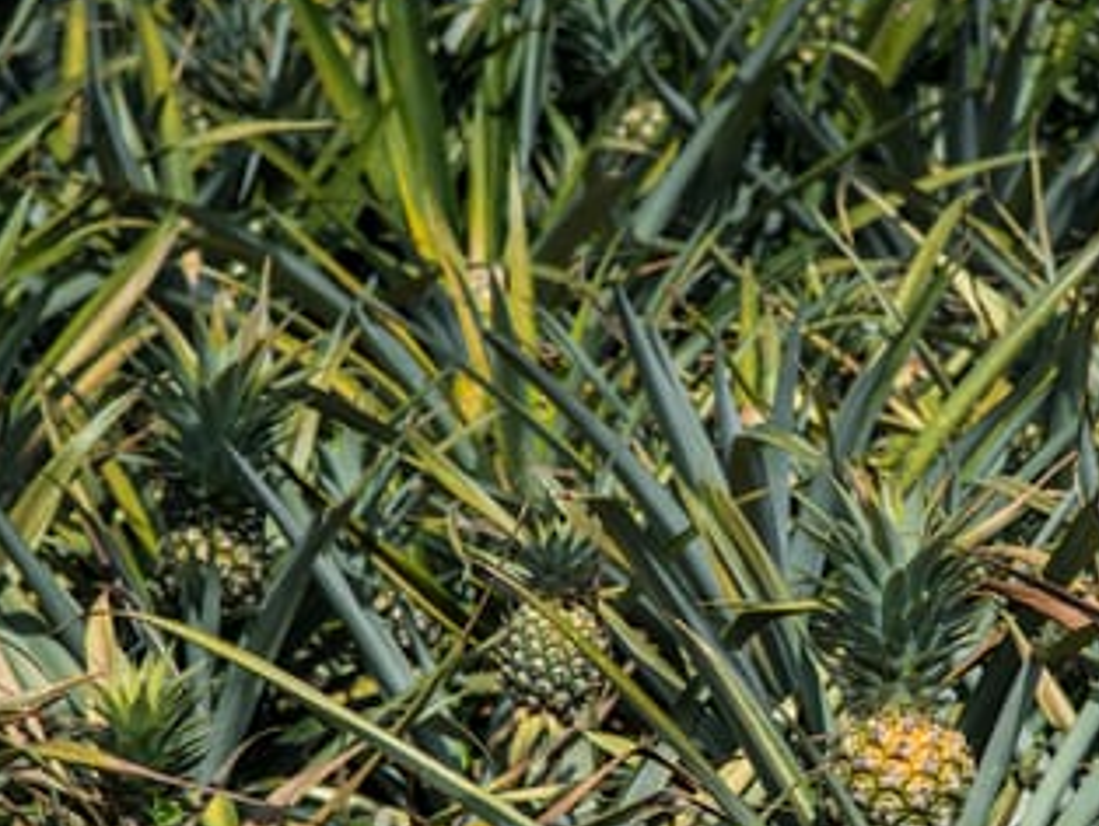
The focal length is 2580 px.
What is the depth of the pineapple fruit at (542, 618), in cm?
260.9
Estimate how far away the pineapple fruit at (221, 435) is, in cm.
272.5
